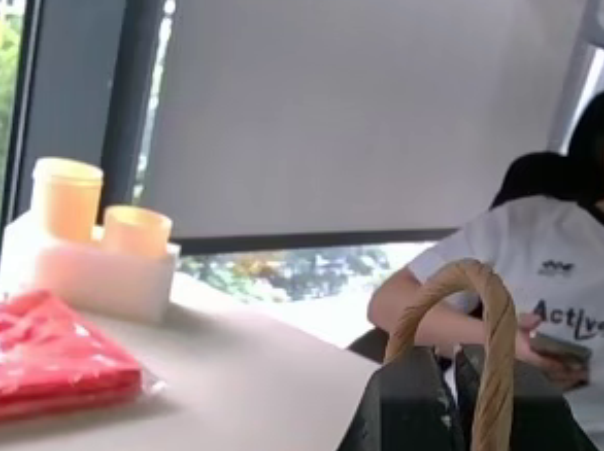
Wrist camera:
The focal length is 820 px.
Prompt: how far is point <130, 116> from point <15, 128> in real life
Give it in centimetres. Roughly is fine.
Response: Best guess: 16 cm.

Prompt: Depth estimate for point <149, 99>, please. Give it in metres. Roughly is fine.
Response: It's 1.05 m away.

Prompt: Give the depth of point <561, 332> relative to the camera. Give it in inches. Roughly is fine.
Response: 41 in or so.

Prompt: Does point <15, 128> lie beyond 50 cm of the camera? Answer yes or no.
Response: yes

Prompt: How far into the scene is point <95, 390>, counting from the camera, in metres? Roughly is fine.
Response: Somewhere near 0.56 m.

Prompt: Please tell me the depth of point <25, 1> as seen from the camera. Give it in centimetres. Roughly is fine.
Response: It's 108 cm away.

